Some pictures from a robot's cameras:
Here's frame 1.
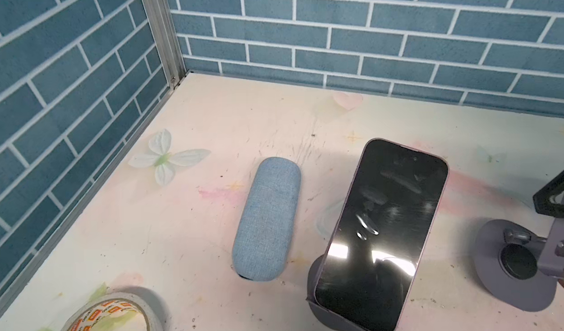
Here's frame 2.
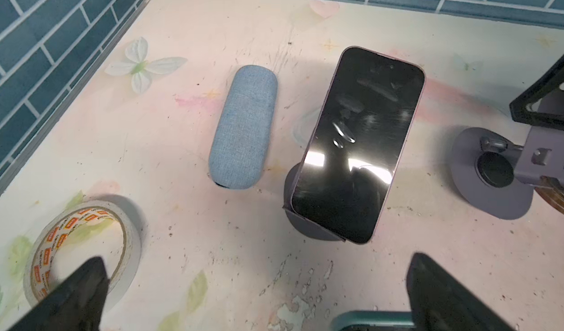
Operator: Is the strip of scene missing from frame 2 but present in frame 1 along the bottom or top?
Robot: top
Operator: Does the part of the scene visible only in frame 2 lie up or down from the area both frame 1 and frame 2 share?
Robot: down
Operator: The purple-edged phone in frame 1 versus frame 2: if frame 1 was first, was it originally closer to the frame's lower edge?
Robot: yes
